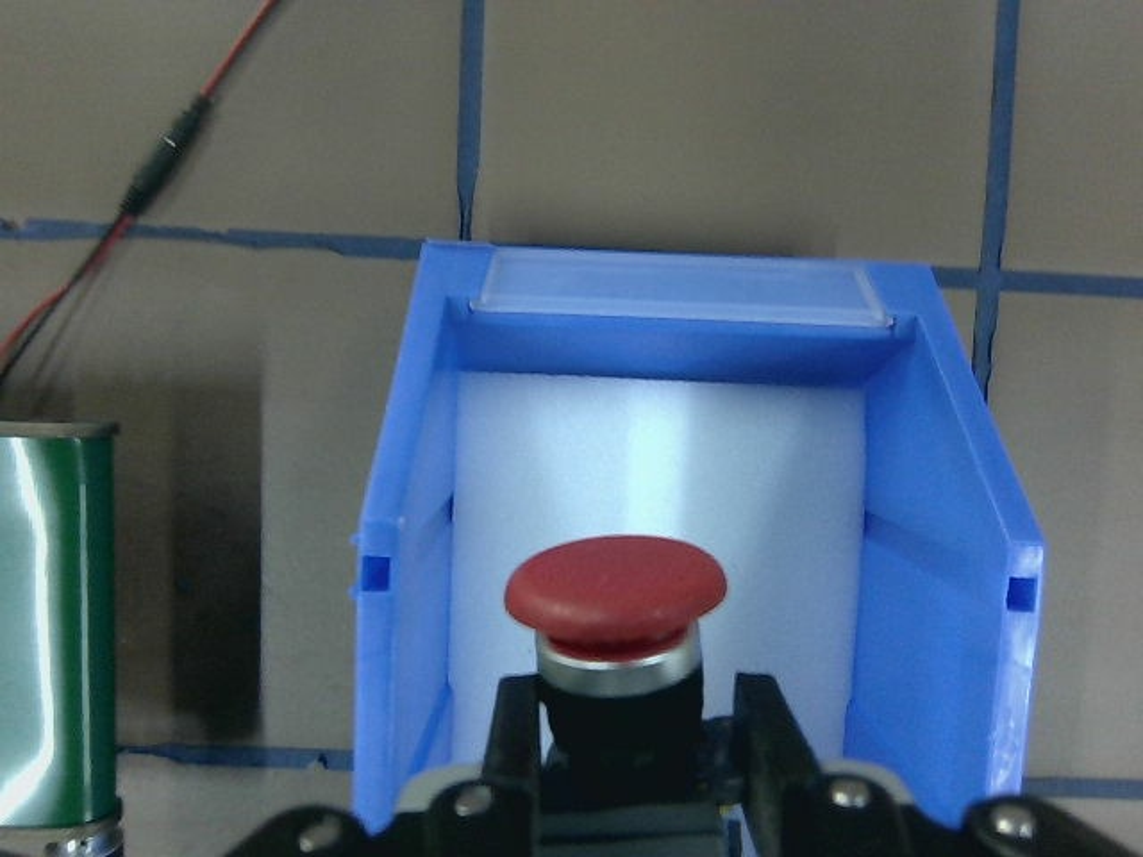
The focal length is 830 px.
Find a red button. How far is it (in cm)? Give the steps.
Pixel: (609, 597)
Edges: (506, 598), (722, 598)
Apparent size = 722 - 506 = 216 px
Actual size ~ 3.9 cm
Depth = focal length * actual size / apparent size = 830 * 3.9 / 216 = 15.0 cm
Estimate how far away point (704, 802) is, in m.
0.142
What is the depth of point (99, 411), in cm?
37.1
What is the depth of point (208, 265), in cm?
36.7
